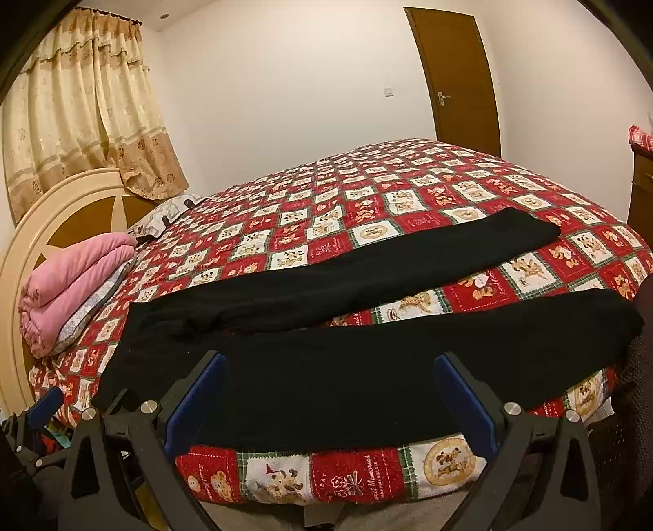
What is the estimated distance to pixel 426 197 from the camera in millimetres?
557

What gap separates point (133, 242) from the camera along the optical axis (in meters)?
0.793

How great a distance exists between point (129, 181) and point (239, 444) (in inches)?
65.17

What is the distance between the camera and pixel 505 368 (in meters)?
0.194

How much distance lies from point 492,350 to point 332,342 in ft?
0.579

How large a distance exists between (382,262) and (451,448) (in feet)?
0.885

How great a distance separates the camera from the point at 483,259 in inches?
12.39

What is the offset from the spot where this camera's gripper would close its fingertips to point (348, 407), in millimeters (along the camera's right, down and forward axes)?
(17, 84, 87)

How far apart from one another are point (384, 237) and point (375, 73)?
2.389m

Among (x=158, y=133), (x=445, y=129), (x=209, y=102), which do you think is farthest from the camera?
(x=445, y=129)

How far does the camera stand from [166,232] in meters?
1.008

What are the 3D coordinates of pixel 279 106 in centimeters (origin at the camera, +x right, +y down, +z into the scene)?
(-46.8, -163.3, 191.3)

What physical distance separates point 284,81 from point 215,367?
8.433ft

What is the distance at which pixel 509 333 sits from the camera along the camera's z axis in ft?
0.714

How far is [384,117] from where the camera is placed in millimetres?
2052

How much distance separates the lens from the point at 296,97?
187.9cm

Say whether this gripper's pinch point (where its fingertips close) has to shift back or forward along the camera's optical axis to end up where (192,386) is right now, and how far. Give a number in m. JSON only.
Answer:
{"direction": "back", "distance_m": 0.050}

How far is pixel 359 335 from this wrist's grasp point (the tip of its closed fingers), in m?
0.150

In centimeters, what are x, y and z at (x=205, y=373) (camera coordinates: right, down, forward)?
(-5.1, 3.8, 8.9)

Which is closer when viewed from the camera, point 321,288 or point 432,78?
point 321,288

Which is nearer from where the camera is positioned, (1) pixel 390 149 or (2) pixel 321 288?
(2) pixel 321 288

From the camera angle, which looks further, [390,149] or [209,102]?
[209,102]

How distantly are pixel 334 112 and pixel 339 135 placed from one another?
0.790 ft

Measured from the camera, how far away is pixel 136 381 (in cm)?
28.0

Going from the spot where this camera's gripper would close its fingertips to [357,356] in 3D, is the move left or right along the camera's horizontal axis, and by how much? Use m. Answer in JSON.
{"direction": "right", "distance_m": 0.028}

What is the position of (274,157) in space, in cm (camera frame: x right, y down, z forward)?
(-53.1, -118.6, 217.2)

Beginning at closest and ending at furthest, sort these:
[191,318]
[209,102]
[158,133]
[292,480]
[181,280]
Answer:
[292,480] → [191,318] → [181,280] → [158,133] → [209,102]
